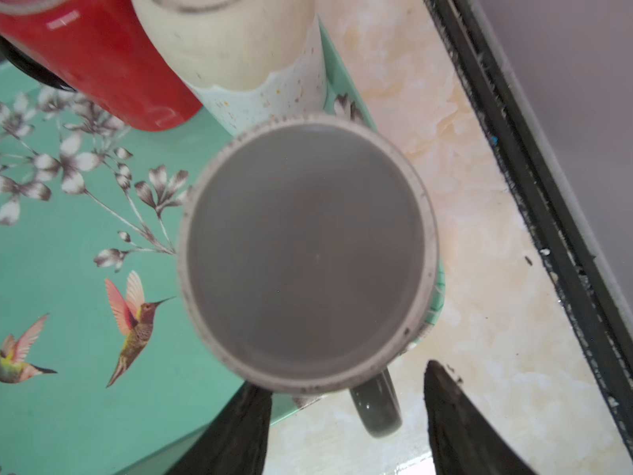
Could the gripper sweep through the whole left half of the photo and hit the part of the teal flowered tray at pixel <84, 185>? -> yes
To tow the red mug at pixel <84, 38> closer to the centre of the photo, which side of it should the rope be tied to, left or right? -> right
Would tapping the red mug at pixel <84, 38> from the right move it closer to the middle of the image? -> no
